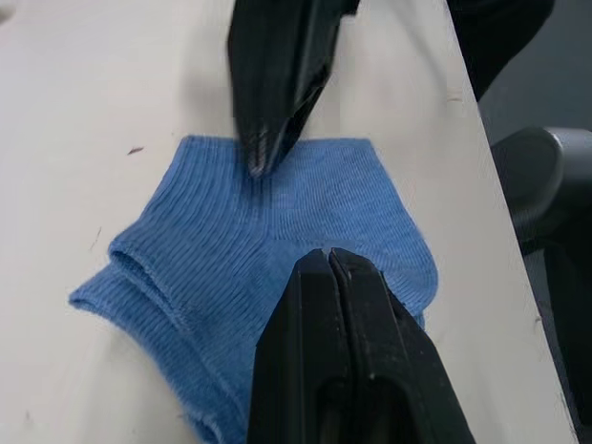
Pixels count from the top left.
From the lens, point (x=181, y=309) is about 9.4 centimetres away.
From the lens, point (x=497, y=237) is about 14.4 centimetres away.
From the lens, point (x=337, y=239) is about 12.8 centimetres away.
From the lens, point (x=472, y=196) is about 15.6 centimetres away.
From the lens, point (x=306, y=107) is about 13.8 centimetres away.
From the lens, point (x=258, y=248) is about 12.1 centimetres away.
